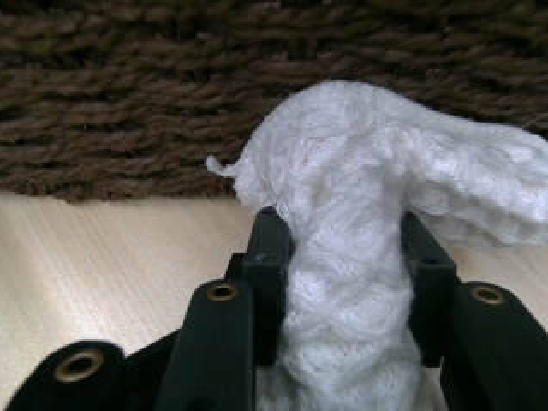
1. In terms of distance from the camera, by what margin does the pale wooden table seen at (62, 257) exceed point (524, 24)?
The pale wooden table seen at (62, 257) is 62 mm farther back.
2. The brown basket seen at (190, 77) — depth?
85 mm.
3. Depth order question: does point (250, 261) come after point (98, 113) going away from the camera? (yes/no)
No.
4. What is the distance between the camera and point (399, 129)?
That's 75 mm.
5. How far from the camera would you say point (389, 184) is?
Depth: 76 mm.
